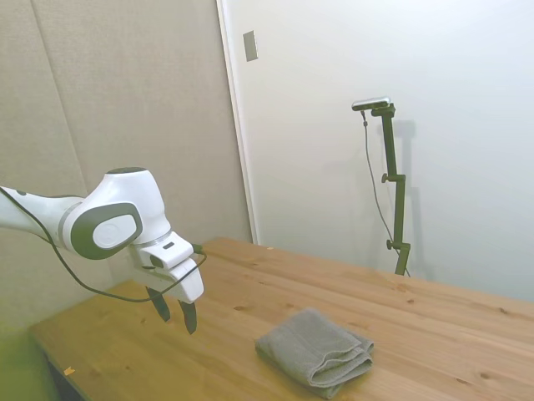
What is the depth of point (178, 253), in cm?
58.8
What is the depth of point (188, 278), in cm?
59.4
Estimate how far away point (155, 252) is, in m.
0.588
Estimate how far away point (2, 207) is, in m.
0.499
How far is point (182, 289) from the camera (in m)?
0.602
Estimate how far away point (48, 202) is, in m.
0.563
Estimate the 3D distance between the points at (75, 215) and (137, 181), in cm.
10.8
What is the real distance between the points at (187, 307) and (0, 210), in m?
0.349
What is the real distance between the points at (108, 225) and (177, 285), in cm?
17.3
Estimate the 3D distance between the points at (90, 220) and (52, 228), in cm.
9.6
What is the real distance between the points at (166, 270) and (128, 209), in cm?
13.1
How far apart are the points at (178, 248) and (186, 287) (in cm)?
7.2
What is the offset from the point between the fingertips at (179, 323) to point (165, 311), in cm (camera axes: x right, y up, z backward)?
-3.6, 2.1, -1.7
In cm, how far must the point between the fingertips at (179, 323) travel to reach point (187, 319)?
6.7
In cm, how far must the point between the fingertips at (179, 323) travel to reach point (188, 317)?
6.8
